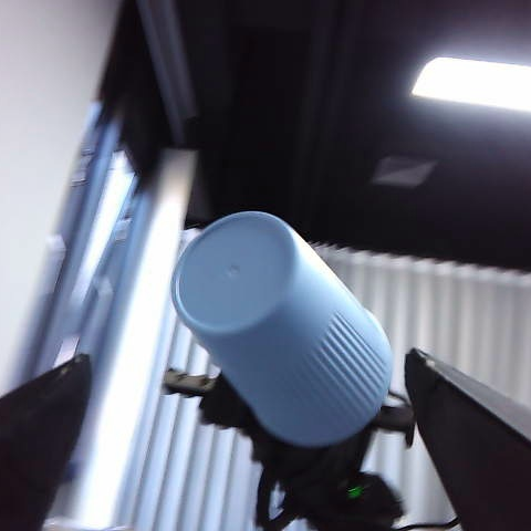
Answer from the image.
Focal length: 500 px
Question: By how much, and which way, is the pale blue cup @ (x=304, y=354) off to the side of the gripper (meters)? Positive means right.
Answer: +0.020

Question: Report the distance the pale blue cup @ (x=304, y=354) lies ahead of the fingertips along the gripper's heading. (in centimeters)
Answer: 3.8

